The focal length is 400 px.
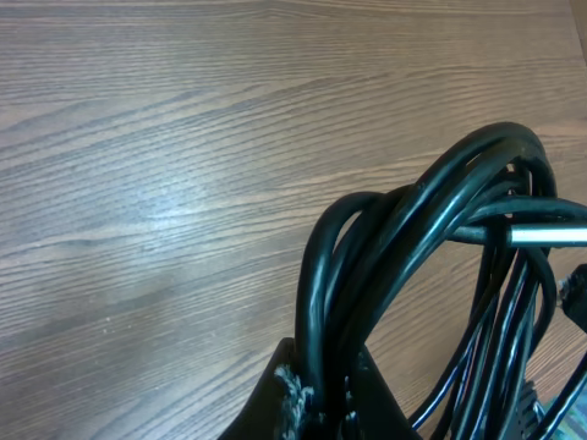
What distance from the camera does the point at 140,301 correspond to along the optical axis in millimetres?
395

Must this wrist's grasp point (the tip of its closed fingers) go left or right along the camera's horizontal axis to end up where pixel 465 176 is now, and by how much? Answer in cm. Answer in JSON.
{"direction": "right", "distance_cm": 3.4}

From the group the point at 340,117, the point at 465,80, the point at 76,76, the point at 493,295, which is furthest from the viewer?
the point at 465,80

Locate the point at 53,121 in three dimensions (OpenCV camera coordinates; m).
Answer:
(-0.220, -0.091, 0.386)

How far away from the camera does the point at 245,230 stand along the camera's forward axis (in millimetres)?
441

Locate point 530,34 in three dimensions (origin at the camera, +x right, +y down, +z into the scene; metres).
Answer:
(0.427, -0.335, 0.675)

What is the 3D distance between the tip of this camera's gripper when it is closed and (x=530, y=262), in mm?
80

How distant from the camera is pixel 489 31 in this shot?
0.633 m

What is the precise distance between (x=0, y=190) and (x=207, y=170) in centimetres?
17.6

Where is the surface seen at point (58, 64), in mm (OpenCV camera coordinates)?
(-220, -147, 394)

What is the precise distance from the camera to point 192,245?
1.373 feet

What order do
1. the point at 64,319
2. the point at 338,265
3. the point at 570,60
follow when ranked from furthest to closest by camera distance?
the point at 570,60 > the point at 64,319 > the point at 338,265

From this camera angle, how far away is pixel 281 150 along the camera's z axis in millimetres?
467

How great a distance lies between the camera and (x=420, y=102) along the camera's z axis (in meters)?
0.556

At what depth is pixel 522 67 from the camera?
654 millimetres

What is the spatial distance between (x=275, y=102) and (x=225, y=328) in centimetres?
26.1

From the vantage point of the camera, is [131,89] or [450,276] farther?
[450,276]

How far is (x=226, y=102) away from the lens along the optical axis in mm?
449

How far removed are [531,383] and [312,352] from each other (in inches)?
24.74

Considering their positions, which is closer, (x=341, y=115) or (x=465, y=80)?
(x=341, y=115)

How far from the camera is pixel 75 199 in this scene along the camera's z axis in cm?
38.5

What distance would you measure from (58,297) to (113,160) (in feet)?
0.440

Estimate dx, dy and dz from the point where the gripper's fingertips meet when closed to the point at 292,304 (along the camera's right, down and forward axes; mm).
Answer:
(-8, 62, 356)

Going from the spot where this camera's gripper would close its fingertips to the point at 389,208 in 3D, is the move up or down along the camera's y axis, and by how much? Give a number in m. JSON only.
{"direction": "up", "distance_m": 0.037}

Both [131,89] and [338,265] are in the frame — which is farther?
[131,89]

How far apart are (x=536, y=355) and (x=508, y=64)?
483 millimetres

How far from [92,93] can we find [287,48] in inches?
8.79
